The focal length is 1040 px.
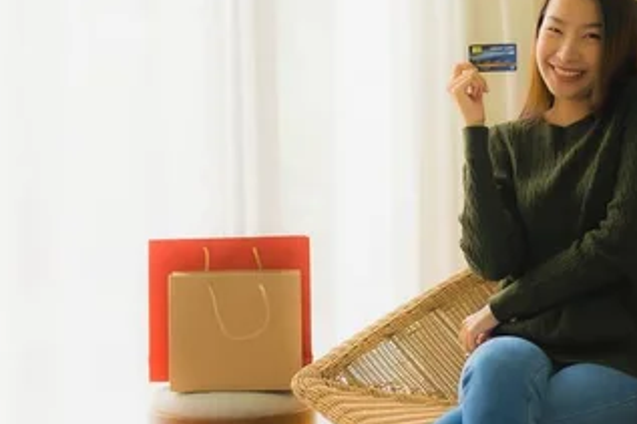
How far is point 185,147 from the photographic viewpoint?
2.59 m

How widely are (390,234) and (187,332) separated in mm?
707

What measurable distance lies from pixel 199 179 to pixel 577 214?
3.75 ft

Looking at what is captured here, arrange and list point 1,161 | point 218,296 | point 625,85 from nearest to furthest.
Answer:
point 625,85 → point 218,296 → point 1,161

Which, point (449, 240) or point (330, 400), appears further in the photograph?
point (449, 240)

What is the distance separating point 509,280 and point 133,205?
1.10m

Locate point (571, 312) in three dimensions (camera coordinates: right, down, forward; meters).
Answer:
(0.40, 0.16, 1.64)

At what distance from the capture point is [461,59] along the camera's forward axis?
99.7 inches

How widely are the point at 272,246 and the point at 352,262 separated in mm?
551

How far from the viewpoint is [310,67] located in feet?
8.65

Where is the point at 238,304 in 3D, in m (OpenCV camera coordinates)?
(-0.16, 0.18, 2.07)

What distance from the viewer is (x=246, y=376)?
203 cm

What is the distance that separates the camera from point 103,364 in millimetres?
2557

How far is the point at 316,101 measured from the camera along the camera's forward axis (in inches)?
104

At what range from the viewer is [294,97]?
2.64m

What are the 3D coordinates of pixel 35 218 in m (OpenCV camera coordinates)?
(-0.68, 0.01, 2.52)

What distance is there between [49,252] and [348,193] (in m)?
0.76

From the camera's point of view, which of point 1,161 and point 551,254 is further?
point 1,161

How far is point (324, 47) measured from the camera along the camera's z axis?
2.64 m

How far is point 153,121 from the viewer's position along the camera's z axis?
2.58 m

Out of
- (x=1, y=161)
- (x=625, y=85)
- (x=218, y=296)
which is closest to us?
(x=625, y=85)

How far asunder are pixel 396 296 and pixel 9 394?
96 centimetres
